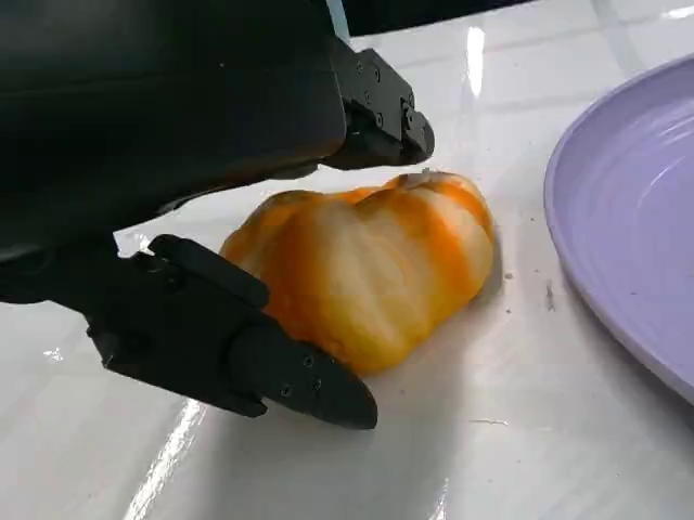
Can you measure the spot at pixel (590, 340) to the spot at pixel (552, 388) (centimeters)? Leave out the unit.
2.2
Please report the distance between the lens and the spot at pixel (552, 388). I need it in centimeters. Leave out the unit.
13.4
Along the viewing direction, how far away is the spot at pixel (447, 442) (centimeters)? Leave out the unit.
13.2
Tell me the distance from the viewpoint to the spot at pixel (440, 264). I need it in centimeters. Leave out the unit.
14.0
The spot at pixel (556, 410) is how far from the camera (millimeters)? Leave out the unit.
129
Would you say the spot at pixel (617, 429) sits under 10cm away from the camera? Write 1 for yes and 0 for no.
0
